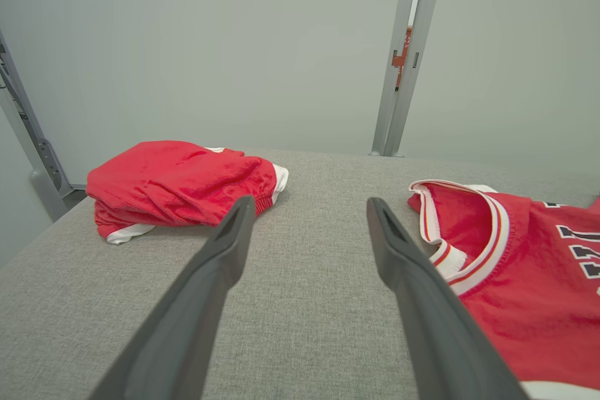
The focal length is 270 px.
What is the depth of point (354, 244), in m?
0.260
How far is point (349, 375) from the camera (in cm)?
17.1
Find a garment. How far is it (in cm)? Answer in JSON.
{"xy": [172, 184], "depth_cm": 25.8}
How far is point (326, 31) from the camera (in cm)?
61.4
